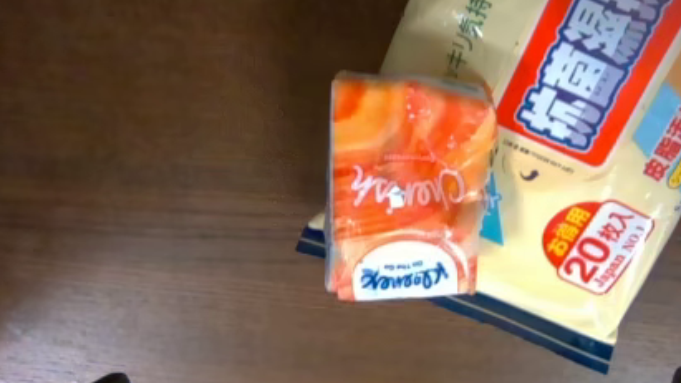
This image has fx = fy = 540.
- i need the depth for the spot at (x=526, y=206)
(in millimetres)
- 196 mm
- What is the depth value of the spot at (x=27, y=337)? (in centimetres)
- 26.7 cm
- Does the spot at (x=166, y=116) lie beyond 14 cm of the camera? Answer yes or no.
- Yes
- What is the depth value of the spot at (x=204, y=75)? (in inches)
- 8.9 in
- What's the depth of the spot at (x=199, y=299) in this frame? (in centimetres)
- 24.9 cm
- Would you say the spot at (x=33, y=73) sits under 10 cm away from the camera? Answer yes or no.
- No
